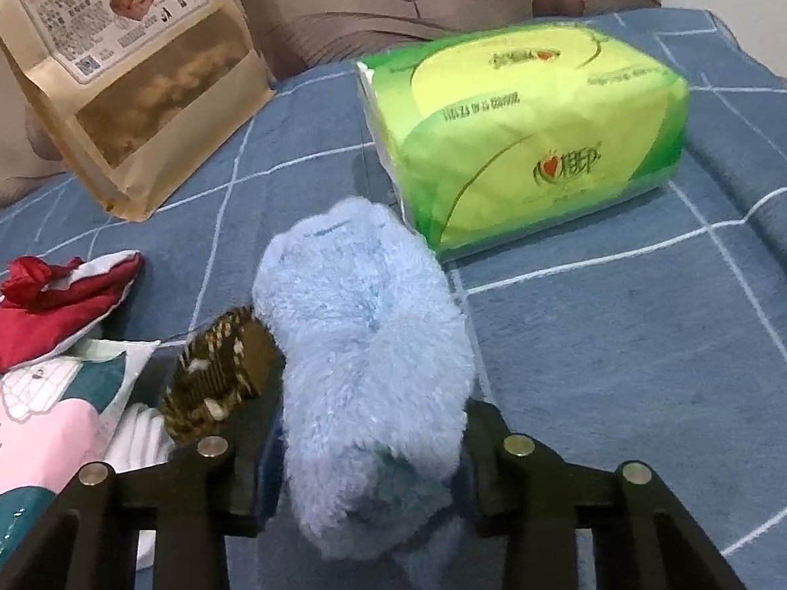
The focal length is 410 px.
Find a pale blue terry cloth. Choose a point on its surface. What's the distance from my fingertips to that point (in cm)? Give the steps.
Where the fingertips would meet: pixel (366, 375), depth ≈ 12.9 cm
Pale blue terry cloth: pixel (352, 295), depth ≈ 10.4 cm
Ahead = object depth - fingertip depth = 10.4 - 12.9 = -2.5 cm
Right of the fingertips ≈ -0.4 cm
Down from the fingertips ≈ -2.8 cm
Straight-line distance = √(ahead² + right² + down²) = √((-2.5)² + (-0.4)² + (-2.8)²) = 3.8 cm
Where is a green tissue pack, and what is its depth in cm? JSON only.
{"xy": [511, 133], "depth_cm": 13.2}
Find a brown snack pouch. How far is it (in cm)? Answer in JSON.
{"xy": [126, 42], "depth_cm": 22.3}
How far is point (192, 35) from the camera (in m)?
0.263
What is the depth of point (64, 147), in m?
0.244
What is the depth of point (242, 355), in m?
0.106
